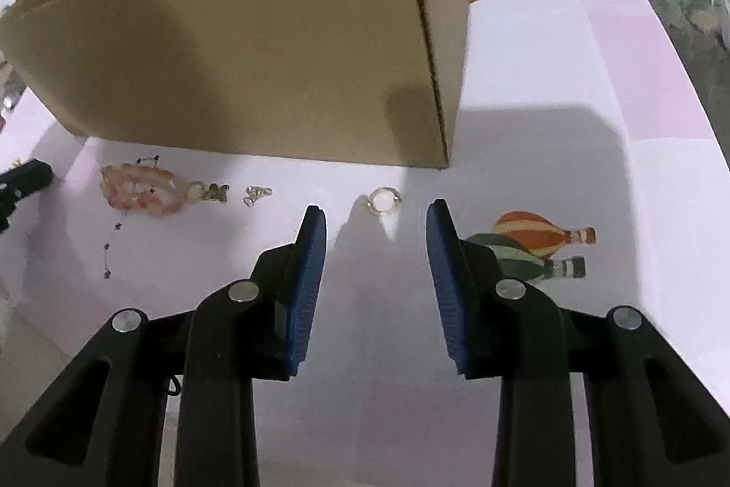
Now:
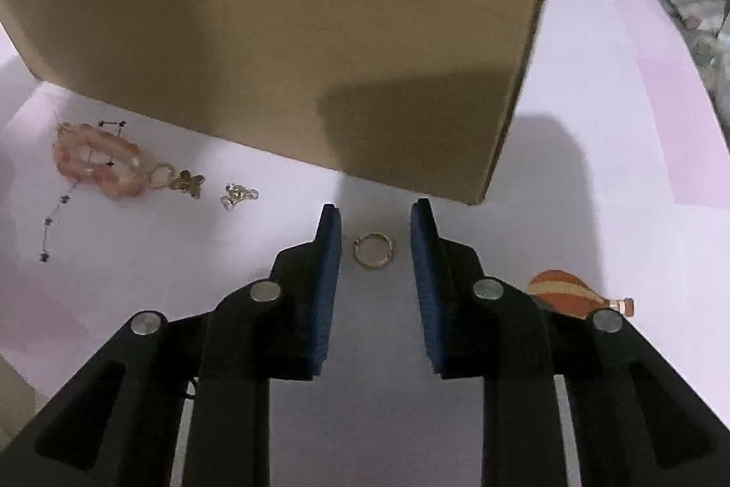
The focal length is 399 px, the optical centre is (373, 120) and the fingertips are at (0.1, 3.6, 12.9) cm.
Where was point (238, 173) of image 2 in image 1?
[254, 177]
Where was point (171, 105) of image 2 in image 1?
[192, 136]
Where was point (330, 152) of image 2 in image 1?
[321, 147]
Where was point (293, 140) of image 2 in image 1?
[290, 143]
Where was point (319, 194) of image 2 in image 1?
[318, 182]
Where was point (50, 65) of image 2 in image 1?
[85, 123]
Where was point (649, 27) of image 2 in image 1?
out of view
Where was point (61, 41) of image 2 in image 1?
[91, 103]
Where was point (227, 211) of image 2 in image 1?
[249, 208]
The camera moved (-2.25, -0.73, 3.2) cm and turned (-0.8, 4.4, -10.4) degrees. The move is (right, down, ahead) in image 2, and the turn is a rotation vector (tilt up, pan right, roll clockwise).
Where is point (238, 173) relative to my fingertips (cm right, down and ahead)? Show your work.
In image 1: (254, 177)
Lens distortion: small
Without the rotation = (254, 177) rotated by (0.8, -4.4, 10.4) degrees = (212, 147)
Shift in x = 212 - 238 = -26 px
Pixels from centre = 212 - 373 = -161 px
Depth = (focal length * move right - pixels from centre * move ahead) / shift = (399 * (-2.25) - (-161) * 3.2) / (-26) = (-897.75 - (-515.2)) / (-26) = -382.55 / (-26) = 14.7 cm
Right of the camera ~ -5.2 cm
Down from the camera ~ 2.0 cm
Offset = (right, down, depth) - fingertips = (-5.2, 2.0, 14.7) - (0.1, 3.6, 12.9) = (-5.3, -1.6, 1.8) cm
Would closing now pinch that exact spot? no
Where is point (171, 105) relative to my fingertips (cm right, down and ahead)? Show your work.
In image 1: (192, 136)
Lens distortion: too large to triangulate
Estimated depth ~ 15.3 cm
Right of the camera ~ -8.5 cm
Down from the camera ~ -0.6 cm
Offset = (right, down, depth) - fingertips = (-8.5, -0.6, 15.3) - (0.1, 3.6, 12.9) = (-8.6, -4.2, 2.4) cm
Would closing now pinch that exact spot? no
